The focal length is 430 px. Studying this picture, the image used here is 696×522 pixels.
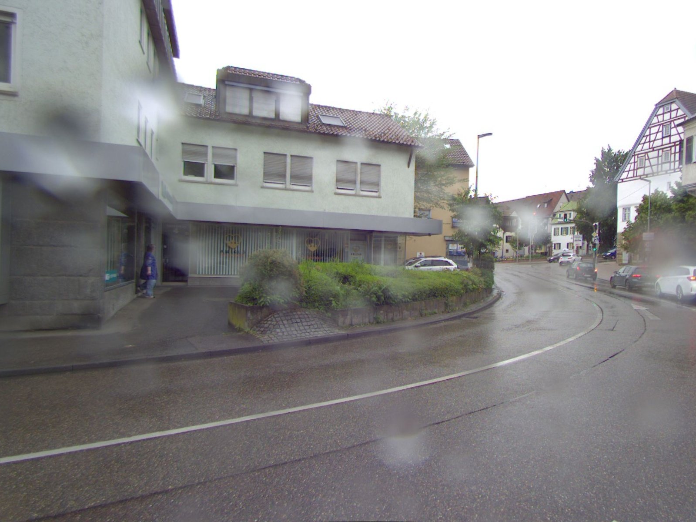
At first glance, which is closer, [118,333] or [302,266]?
[118,333]

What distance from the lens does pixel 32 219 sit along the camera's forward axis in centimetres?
865

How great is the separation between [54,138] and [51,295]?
2.90m

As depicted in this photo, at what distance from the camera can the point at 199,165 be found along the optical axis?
21927 millimetres

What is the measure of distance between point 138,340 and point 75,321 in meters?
1.87

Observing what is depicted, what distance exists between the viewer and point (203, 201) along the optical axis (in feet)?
56.9

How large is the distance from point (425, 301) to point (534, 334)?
4.16 metres

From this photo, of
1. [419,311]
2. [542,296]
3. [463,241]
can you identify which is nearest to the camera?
[419,311]

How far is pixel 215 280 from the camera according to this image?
18.3 meters

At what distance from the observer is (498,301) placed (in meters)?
16.4

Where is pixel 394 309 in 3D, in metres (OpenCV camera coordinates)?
(1.29, 1.27, 11.58)

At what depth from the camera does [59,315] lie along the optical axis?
8.85m

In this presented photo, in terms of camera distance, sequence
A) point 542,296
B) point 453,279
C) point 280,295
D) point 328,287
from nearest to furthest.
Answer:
point 280,295
point 328,287
point 453,279
point 542,296

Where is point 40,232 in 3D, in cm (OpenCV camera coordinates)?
(-596, -53, 871)

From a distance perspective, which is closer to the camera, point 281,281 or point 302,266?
point 281,281

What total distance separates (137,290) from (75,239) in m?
5.46

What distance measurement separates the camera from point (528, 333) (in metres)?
9.24

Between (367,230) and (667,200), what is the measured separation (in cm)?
3444

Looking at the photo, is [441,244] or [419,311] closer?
[419,311]

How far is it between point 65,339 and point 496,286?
760 inches

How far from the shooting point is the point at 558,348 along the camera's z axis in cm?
761

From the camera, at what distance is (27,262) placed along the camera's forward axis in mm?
8665

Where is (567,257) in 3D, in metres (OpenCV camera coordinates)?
(28.03, -0.42, 52.97)
